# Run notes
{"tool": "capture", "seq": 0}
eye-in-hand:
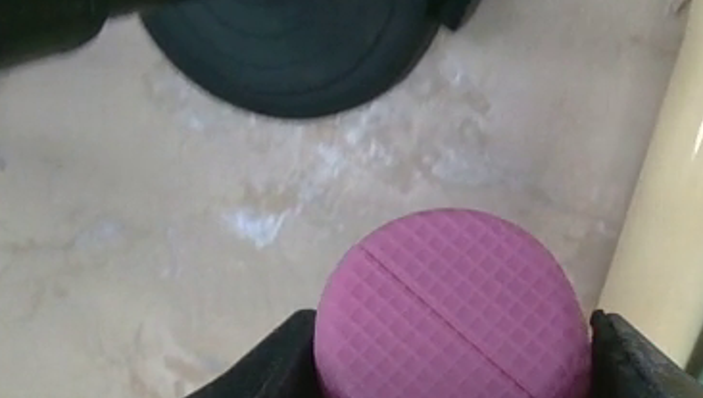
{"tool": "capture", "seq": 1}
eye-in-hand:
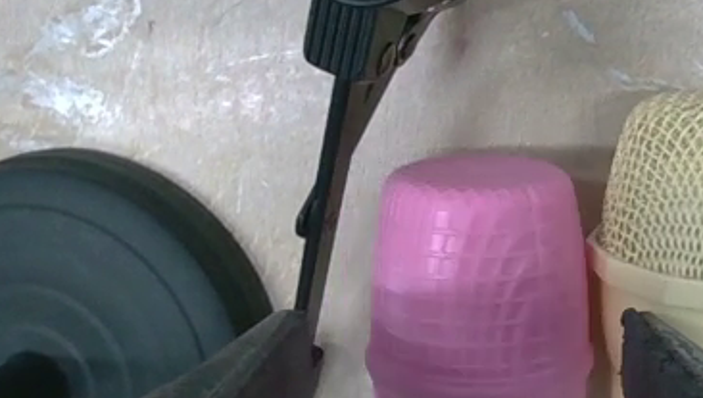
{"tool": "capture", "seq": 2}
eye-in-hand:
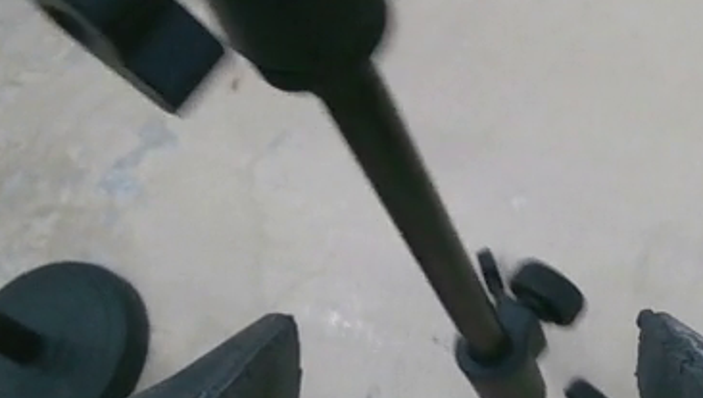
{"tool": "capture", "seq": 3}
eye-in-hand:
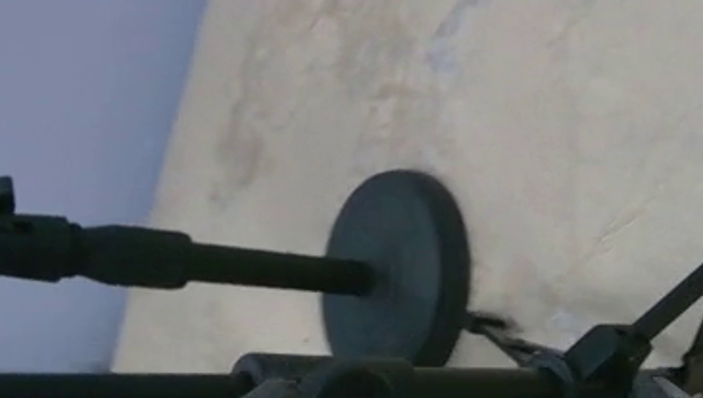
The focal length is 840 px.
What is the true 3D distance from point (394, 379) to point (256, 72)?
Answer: Approximately 40.7 centimeters.
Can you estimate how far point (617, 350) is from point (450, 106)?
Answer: Approximately 19.0 centimeters.
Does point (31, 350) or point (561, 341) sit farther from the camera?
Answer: Point (31, 350).
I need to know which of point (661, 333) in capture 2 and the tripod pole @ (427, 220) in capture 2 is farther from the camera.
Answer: The tripod pole @ (427, 220) in capture 2.
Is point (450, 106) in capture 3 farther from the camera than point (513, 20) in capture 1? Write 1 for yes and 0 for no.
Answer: 1
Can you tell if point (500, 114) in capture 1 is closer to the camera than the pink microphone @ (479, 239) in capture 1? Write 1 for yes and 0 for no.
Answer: 0
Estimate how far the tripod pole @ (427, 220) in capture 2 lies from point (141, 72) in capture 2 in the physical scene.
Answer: Approximately 7.6 centimeters.
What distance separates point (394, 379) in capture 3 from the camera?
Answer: Approximately 19.5 centimeters.
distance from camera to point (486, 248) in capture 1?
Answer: Approximately 15.1 centimeters.
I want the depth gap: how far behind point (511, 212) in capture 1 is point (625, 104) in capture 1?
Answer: Approximately 2.7 centimeters.
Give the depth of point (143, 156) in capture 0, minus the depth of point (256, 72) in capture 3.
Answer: -25.1 centimeters.
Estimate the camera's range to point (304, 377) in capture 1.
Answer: Approximately 14.1 centimeters.
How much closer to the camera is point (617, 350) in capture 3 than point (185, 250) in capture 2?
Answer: 25.5 centimeters.
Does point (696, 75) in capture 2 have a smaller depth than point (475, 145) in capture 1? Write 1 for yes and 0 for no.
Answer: 0
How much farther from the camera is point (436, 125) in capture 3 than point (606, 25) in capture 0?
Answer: 14.8 centimeters.
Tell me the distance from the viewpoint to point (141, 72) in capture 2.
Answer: Approximately 8.8 centimeters.
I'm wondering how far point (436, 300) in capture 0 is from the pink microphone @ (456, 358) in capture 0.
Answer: Approximately 0.9 centimeters.
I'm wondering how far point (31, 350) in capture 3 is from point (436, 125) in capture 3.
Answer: Approximately 62.1 centimeters.
